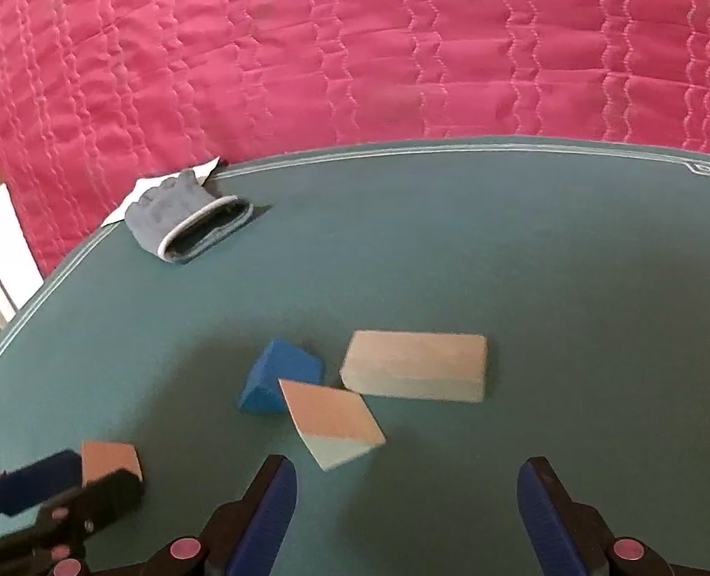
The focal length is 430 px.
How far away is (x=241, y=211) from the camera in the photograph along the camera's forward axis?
35.6 centimetres

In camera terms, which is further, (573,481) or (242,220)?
(242,220)

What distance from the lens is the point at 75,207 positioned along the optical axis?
0.628m

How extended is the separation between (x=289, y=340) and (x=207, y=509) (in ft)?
0.325

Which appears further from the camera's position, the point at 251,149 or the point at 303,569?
the point at 251,149

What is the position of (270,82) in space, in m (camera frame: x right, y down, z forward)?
(-0.103, -0.241, 0.458)

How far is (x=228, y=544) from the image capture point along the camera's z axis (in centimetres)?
7.2

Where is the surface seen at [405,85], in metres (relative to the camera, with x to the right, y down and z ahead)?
(0.048, -0.221, 0.428)

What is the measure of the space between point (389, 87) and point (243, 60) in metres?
0.176

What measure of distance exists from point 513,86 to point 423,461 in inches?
15.69

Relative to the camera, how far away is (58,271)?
1.340ft

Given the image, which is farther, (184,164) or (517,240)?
(184,164)

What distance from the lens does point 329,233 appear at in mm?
312

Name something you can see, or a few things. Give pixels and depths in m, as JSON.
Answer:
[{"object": "pale wedge", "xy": [334, 422], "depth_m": 0.157}]

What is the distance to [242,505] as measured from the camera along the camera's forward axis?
0.086 m

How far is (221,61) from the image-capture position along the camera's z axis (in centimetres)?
45.4

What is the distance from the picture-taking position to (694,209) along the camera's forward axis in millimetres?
256

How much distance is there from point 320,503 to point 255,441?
0.044 m
